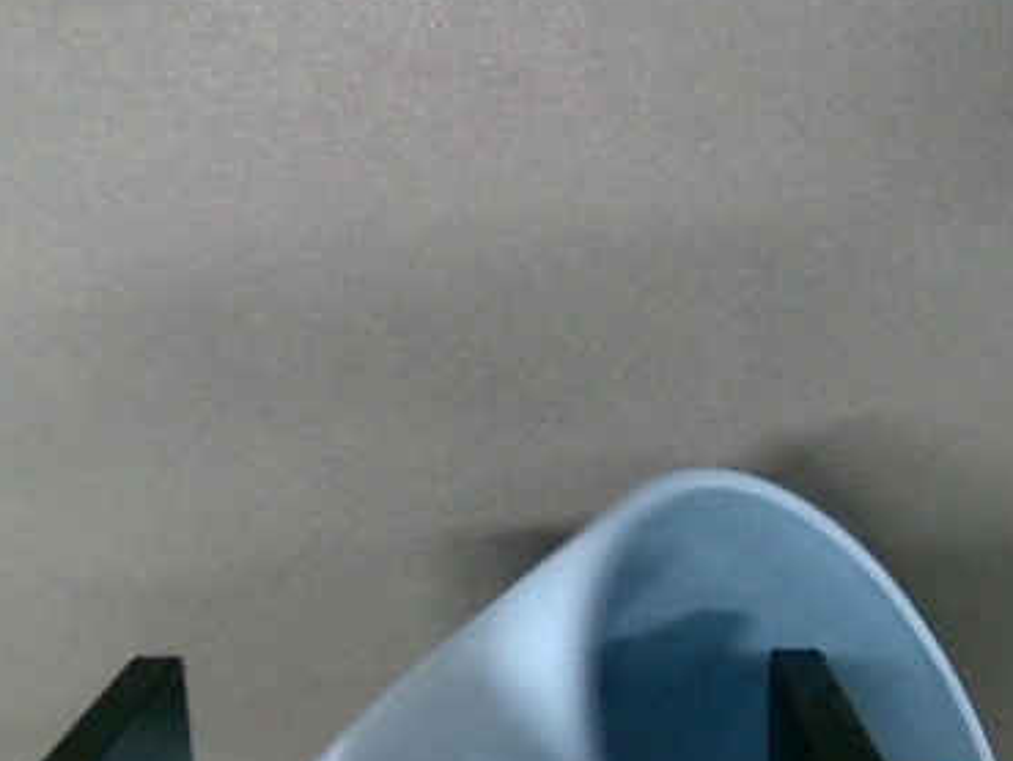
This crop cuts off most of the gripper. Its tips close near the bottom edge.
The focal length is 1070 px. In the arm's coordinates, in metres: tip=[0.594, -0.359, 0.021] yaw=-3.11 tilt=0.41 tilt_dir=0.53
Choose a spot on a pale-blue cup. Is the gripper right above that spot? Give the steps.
Pale-blue cup: pixel (490, 756)
Going straight down, the gripper lands at: (482, 727)
Error right in the picture ~ 0.017 m
Error up in the picture ~ 0.024 m, after correcting for the viewing angle (in raw pixels, the point is below the landing spot)
Picture right, in the arm's axes = (cos(yaw), sin(yaw)) = (cos(-3.11), sin(-3.11)) = (-1.000, -0.032)
Picture up, in the arm's axes = (-sin(yaw), cos(yaw)) = (0.032, -1.000)
Move = error right * picture right + error up * picture up = 0.017 * (-1.000, -0.032) + 0.024 * (0.032, -1.000) = (-0.016, -0.025) m
Goal = tip + move = (0.594, -0.359) + (-0.016, -0.025) = (0.578, -0.384) m
Length of the move = sqrt((-0.016)**2 + (-0.025)**2) = 0.030 m
Lined up (within 0.02 m)? 0.030 >= 0.02, so no
